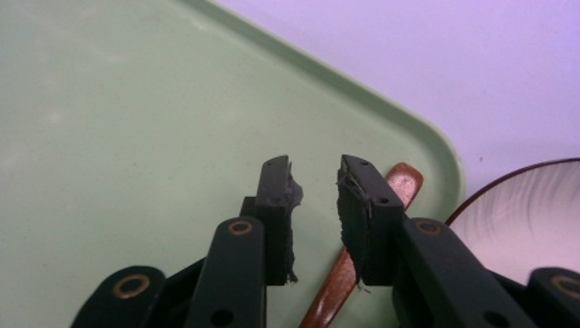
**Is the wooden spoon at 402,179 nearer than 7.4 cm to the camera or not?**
No

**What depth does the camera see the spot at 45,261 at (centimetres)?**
Approx. 13.9 cm

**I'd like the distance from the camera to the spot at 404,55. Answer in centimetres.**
Approx. 18.0 cm

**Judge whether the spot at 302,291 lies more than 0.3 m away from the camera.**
No

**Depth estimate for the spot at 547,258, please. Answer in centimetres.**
Approx. 13.0 cm

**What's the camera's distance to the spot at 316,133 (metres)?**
Approx. 0.160 m

